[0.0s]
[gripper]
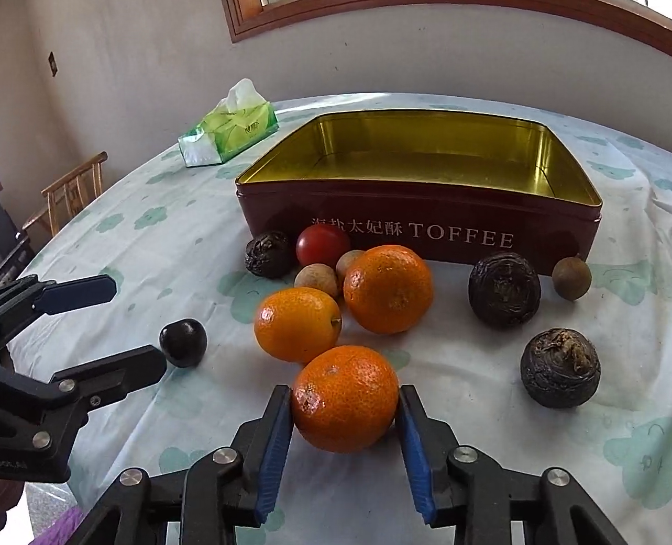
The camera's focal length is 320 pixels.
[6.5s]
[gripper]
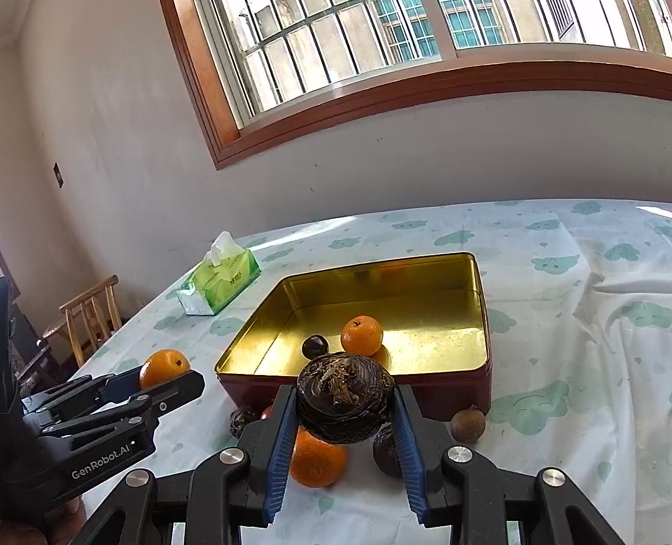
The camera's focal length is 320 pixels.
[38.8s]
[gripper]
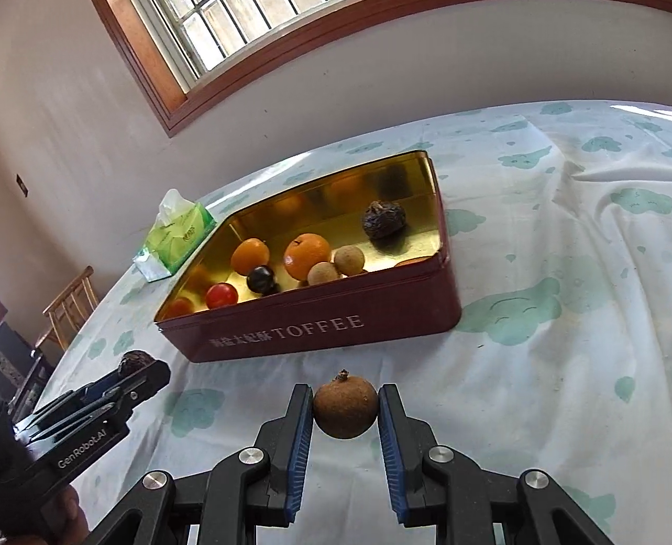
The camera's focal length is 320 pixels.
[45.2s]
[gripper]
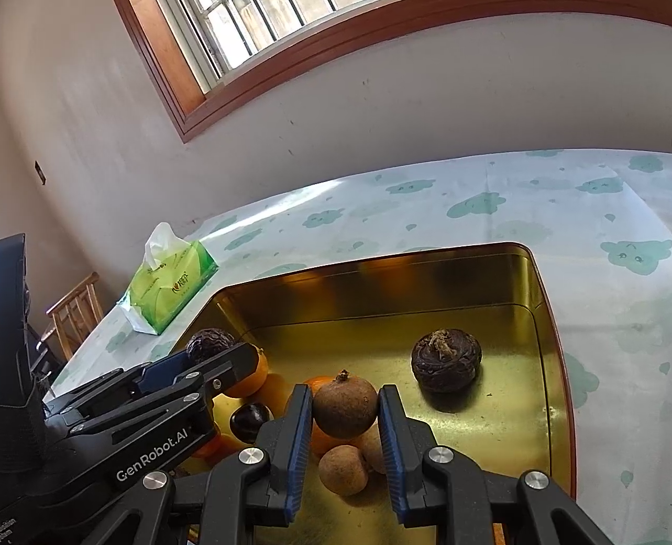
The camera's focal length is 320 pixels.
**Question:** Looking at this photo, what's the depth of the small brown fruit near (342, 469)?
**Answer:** Around 0.123 m

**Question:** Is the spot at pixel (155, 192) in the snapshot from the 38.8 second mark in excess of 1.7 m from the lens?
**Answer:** Nope

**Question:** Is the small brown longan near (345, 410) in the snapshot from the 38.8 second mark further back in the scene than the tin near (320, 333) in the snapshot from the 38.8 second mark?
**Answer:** Nope

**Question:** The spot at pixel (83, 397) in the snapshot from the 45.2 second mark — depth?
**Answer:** Around 0.127 m

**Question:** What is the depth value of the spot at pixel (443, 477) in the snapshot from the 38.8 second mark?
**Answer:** Around 0.062 m

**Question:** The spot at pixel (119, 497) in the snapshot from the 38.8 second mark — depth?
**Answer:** Around 0.165 m

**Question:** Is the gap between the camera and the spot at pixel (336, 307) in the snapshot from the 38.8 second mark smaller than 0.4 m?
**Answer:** Yep

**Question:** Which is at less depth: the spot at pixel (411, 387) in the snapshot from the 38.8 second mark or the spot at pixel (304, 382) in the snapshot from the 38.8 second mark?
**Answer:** The spot at pixel (411, 387) in the snapshot from the 38.8 second mark

